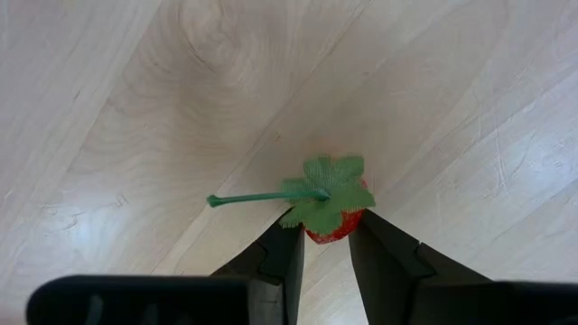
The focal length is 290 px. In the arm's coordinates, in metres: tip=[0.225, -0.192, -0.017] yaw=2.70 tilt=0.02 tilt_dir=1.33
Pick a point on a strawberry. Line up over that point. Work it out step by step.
Strawberry: pixel (334, 219)
Where the gripper would land: (318, 217)
Gap right in the image: about 0.005 m
Gap up in the image: about 0.007 m
Image right, in the arm's axes = (cos(yaw), sin(yaw)) = (cos(2.70), sin(2.70)) = (-0.904, 0.427)
Image up, in the arm's axes = (-sin(yaw), cos(yaw)) = (-0.427, -0.904)
Move = gap right * image right + gap up * image up = 0.005 * (-0.904, 0.427) + 0.007 * (-0.427, -0.904) = (-0.008, -0.004) m
Goal = tip + move = (0.225, -0.192) + (-0.008, -0.004) = (0.217, -0.196) m
Distance to move = sqrt((-0.008)^2 + (-0.004)^2) = 0.009 m
Lined up already (within 0.02 m)? 0.009 < 0.02, so yes
